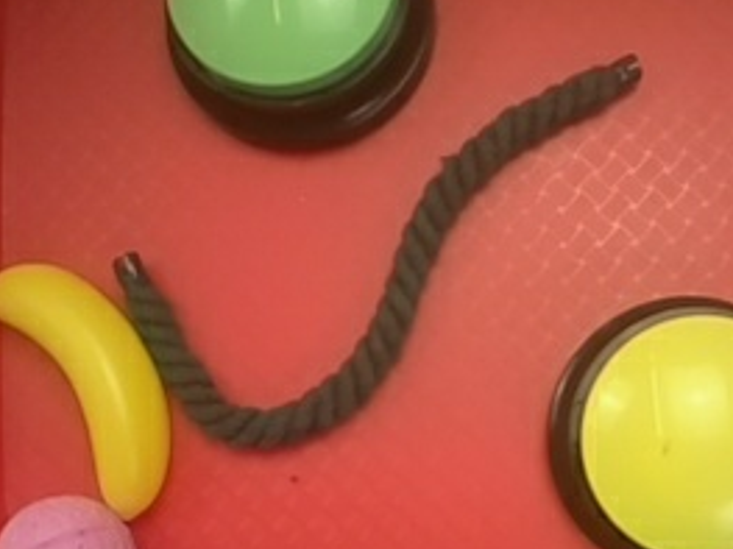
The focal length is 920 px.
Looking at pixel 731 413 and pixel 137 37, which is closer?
pixel 731 413

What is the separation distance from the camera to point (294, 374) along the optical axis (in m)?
0.302

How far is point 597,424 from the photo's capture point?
253mm

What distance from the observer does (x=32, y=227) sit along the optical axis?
32.7 centimetres

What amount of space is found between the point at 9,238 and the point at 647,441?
21.8cm

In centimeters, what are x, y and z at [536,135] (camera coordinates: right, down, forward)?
(5.4, -4.5, 30.1)

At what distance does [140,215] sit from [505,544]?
161 millimetres

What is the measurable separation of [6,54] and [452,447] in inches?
8.00

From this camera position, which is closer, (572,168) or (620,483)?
(620,483)

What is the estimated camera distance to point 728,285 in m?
0.286

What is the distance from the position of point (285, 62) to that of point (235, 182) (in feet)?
0.158

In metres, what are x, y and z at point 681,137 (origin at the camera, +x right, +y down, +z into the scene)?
(0.102, -0.046, 0.299)

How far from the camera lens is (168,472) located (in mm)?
300

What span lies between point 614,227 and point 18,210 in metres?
0.197

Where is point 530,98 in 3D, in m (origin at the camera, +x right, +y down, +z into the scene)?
(0.052, -0.057, 0.300)

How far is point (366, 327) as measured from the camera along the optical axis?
0.302m

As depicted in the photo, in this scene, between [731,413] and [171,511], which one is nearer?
[731,413]

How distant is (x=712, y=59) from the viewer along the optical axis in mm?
304

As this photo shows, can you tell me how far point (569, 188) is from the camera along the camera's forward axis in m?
0.301

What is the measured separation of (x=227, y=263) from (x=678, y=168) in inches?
5.92

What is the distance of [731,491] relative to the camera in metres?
0.241
